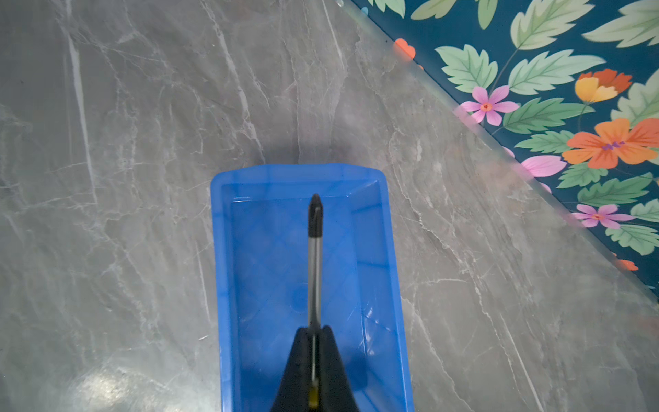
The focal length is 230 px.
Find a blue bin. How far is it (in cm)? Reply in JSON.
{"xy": [275, 256], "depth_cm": 21.2}
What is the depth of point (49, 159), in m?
0.179
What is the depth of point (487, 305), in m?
0.284
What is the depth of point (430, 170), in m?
0.286
